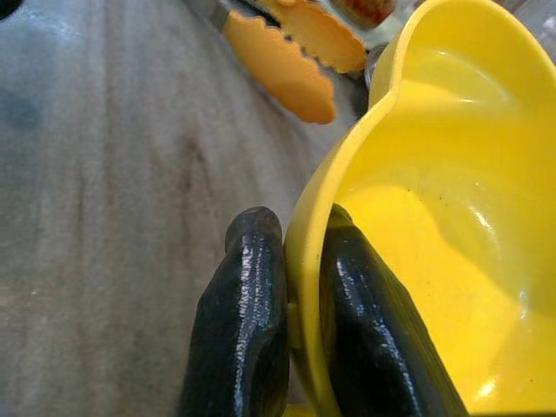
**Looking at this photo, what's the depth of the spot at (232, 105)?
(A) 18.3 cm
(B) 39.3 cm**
A

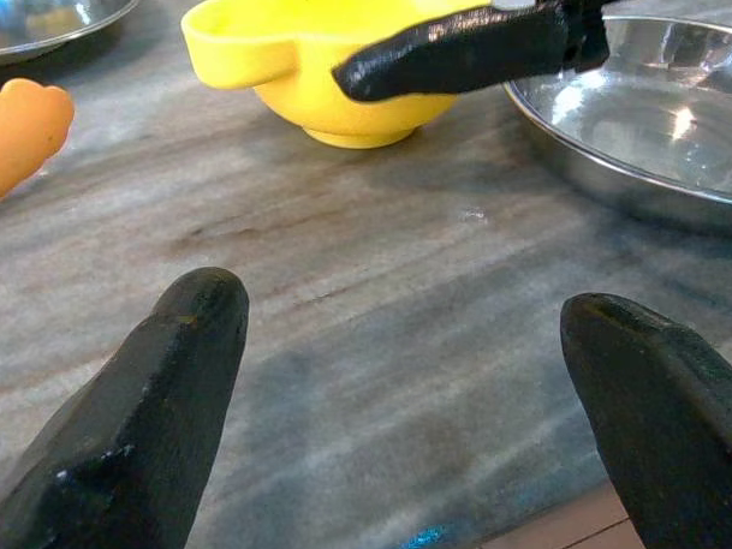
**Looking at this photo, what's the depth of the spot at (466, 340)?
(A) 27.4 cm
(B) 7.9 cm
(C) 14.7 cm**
C

